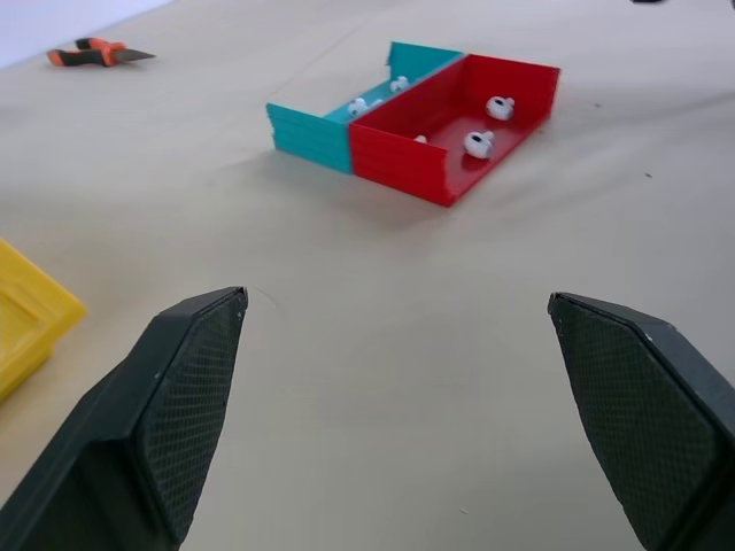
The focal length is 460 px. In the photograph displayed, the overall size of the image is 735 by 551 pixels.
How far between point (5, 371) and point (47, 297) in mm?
38

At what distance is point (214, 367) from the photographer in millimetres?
80

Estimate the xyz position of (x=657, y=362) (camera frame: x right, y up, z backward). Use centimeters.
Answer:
(4.4, -1.3, -6.7)

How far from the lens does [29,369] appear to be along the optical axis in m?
0.229

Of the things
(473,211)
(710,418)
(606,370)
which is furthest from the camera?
(473,211)

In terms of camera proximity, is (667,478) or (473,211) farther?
(473,211)

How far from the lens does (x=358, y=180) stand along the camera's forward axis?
0.340 meters

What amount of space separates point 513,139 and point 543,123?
1.58 inches

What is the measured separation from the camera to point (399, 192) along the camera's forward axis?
323mm

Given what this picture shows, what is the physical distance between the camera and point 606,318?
8.1 centimetres

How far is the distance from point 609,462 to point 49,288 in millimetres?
251

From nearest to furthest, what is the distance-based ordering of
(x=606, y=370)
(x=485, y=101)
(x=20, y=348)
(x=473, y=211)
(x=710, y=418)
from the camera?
(x=710, y=418) → (x=606, y=370) → (x=20, y=348) → (x=473, y=211) → (x=485, y=101)

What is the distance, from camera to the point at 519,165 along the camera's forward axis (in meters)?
0.333

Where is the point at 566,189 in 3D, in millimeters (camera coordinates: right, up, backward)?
(136, 60, -308)

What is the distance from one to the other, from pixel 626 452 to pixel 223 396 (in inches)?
2.76

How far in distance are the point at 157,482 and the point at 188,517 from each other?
1.3cm

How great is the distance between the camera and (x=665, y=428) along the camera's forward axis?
6.5 cm

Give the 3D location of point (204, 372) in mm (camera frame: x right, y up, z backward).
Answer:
(-27, -16, -75)

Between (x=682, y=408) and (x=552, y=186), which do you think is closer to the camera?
(x=682, y=408)

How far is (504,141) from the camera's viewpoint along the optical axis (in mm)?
356

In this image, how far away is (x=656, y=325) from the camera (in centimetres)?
7.4

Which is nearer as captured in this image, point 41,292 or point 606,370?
point 606,370

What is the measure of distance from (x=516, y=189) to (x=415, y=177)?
2.81 inches
